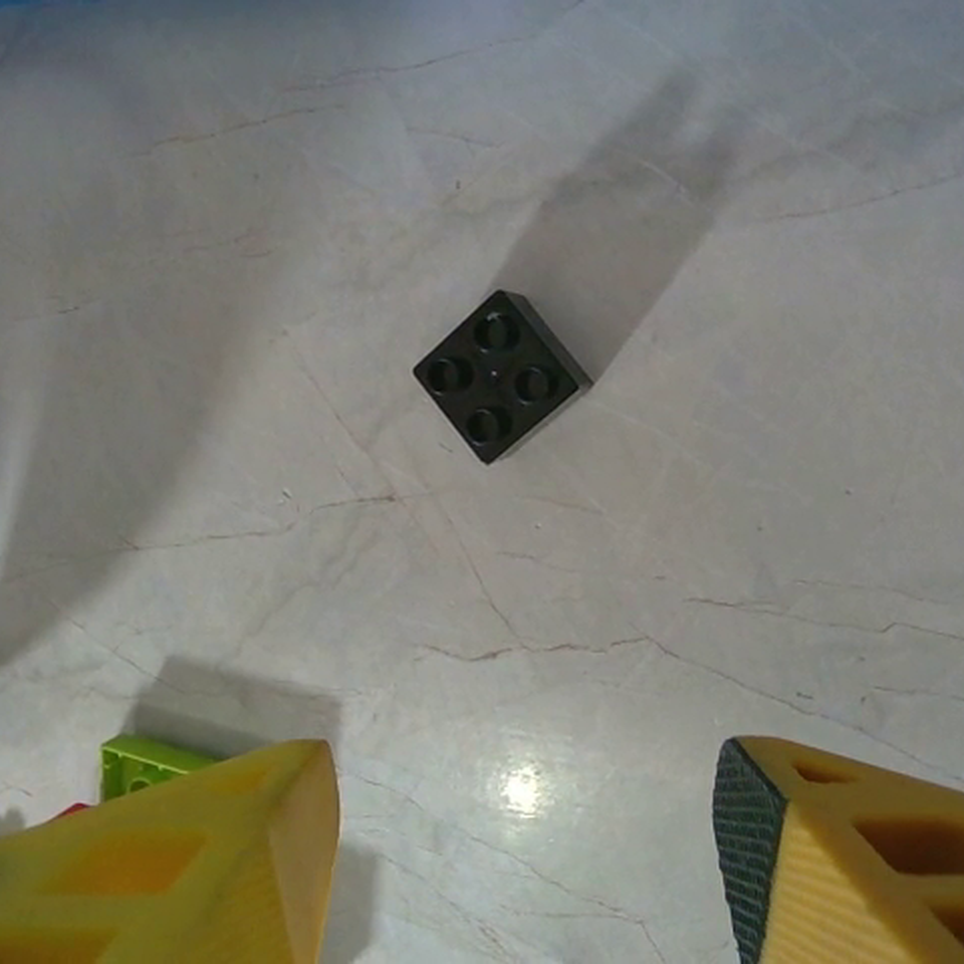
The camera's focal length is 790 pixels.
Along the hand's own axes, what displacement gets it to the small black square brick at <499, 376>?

0.006 metres to the left, 0.010 metres up and 0.120 metres forward

